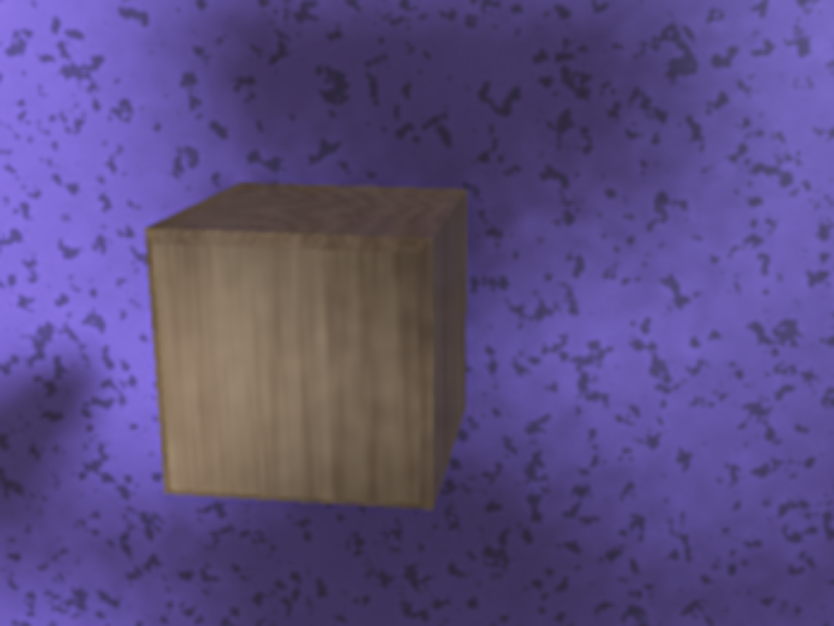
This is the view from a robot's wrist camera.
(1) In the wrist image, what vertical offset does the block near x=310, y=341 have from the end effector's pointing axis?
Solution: Jog 14 millimeters up.
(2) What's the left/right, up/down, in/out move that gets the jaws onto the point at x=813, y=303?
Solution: About 47 millimeters to the right, 6 millimeters up and 36 millimeters forward.
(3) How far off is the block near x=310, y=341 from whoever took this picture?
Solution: Estimated at 107 millimeters.
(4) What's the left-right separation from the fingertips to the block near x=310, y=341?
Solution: For the block near x=310, y=341: 19 millimeters to the left.
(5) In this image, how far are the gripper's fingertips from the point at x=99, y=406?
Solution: Close to 75 millimeters.
